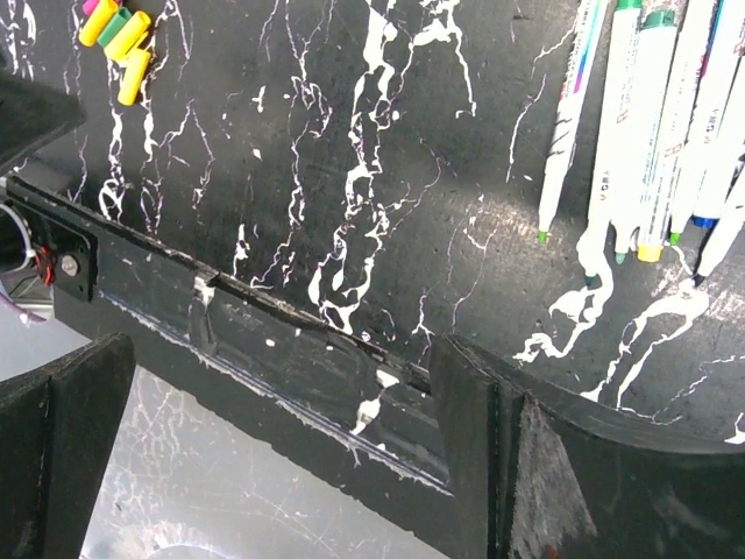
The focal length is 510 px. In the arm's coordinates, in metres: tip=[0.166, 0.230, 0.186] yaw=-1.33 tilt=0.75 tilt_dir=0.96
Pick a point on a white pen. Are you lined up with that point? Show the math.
White pen: pixel (744, 96)
Where the gripper would land if it went straight down: (445, 227)
Gap right in the image ≈ 0.120 m
Gap up in the image ≈ 0.071 m
Image right, in the arm's axes = (cos(yaw), sin(yaw)) = (cos(-1.33), sin(-1.33)) = (0.238, -0.971)
Image up, in the arm's axes = (-sin(yaw), cos(yaw)) = (0.971, 0.238)
Move = gap right · image right + gap up · image up = 0.120 · (0.238, -0.971) + 0.071 · (0.971, 0.238) = (0.098, -0.100) m
New position = tip + move = (0.166, 0.230) + (0.098, -0.100) = (0.264, 0.130) m
Distance to move = √(0.098² + (-0.100)²) = 0.140 m
Lined up (within 0.02 m)? 0.140 ≥ 0.02, so no
